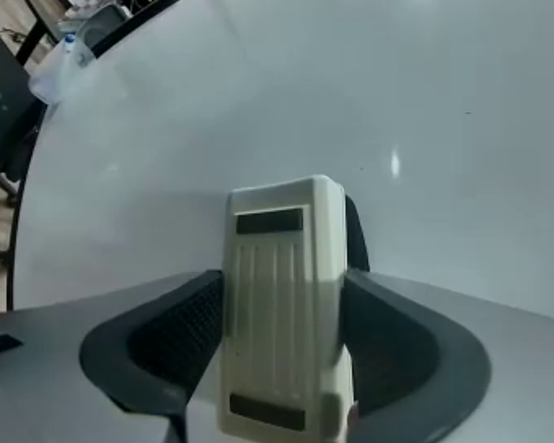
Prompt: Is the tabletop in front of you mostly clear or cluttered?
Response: Mostly clear.

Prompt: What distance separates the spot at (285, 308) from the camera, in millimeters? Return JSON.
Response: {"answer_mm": 90}

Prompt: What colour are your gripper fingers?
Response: Black.

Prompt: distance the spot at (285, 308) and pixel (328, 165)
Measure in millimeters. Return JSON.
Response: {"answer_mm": 84}

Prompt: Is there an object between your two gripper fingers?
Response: Yes, there is.

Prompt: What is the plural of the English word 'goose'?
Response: Geese.

